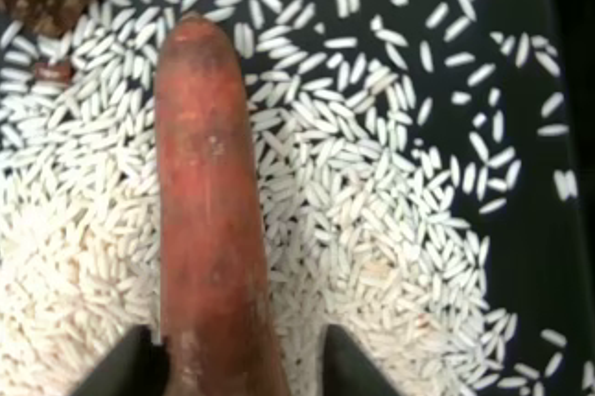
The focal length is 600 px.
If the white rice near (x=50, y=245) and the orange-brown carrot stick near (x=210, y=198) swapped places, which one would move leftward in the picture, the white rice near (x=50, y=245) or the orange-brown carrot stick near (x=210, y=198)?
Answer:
The orange-brown carrot stick.
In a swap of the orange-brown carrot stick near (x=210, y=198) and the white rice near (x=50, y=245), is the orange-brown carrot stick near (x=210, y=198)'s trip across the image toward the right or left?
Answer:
Left.
